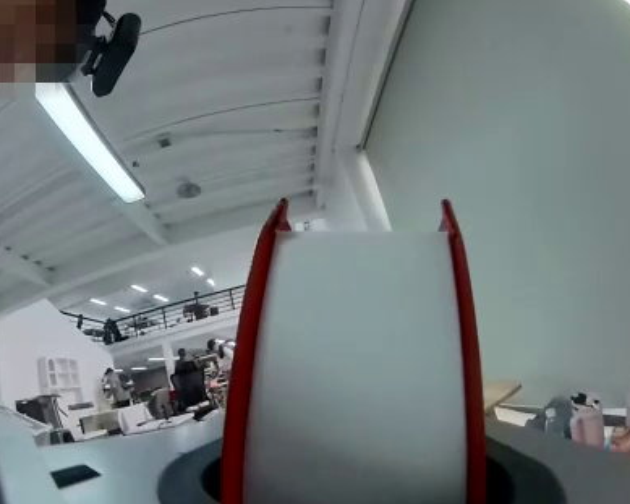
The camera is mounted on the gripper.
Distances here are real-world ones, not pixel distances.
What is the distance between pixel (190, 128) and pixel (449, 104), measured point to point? 181 cm
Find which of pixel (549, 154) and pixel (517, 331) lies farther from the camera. pixel (517, 331)
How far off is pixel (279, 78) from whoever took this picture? 166 cm
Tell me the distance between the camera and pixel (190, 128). 182 cm
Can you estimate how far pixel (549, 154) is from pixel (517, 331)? 73 cm
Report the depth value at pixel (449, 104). 98 cm
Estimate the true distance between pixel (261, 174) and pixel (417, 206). 171 cm
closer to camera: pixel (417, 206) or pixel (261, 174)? pixel (417, 206)
